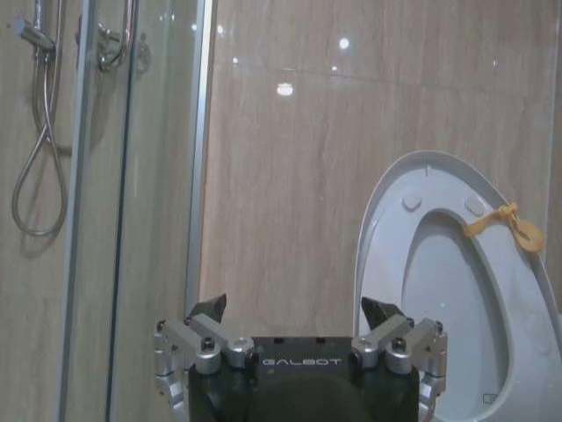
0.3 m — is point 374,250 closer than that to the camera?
no

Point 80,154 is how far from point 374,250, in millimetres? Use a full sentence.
Point 374,250 and point 80,154 sit about 521 mm from each other.

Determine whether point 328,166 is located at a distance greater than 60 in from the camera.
no

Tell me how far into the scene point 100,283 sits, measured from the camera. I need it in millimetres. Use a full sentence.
In this image, the depth of point 100,283 is roughly 439 mm.

